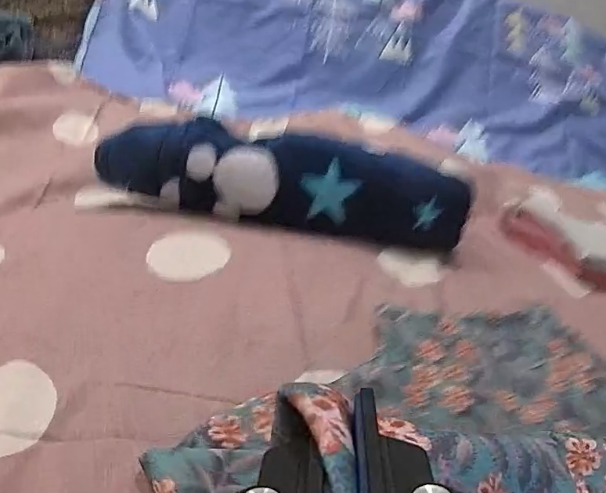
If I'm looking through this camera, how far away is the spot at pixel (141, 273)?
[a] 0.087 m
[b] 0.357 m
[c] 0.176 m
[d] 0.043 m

[b] 0.357 m

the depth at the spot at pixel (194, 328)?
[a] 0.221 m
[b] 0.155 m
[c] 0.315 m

[c] 0.315 m

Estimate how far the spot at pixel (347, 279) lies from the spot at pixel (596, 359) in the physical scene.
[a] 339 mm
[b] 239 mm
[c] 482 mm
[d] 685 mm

[b] 239 mm

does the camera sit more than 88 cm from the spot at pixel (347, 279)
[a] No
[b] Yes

[a] No

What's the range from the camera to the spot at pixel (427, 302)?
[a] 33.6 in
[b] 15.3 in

[b] 15.3 in

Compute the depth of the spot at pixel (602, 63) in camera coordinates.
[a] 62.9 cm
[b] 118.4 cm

[b] 118.4 cm

